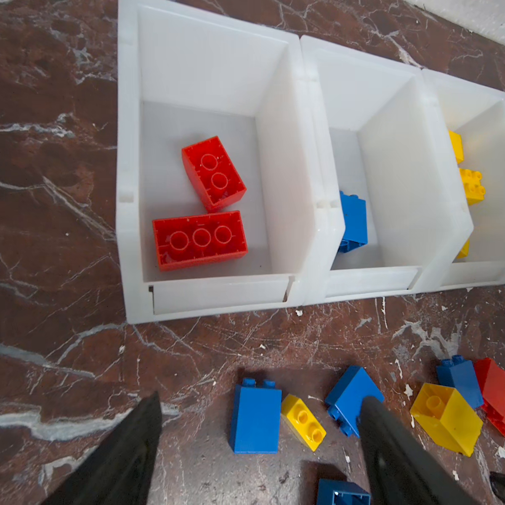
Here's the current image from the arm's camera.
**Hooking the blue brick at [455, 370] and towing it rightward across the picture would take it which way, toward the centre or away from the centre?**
Away from the centre

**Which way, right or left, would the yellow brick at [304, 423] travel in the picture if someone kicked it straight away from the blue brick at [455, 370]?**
Left

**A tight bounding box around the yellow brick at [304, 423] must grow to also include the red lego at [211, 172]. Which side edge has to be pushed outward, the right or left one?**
Left

